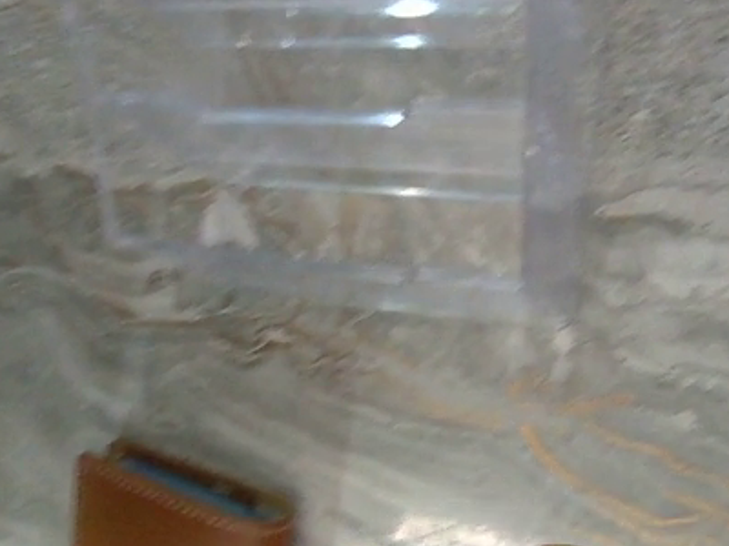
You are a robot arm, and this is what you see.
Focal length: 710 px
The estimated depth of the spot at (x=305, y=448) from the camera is 217 mm.
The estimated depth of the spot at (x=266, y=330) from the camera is 217 mm.
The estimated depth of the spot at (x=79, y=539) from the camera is 238 mm.
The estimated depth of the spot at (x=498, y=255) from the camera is 182 mm.
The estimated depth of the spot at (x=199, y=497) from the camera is 219 mm.
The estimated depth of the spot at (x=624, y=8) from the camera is 162 mm.
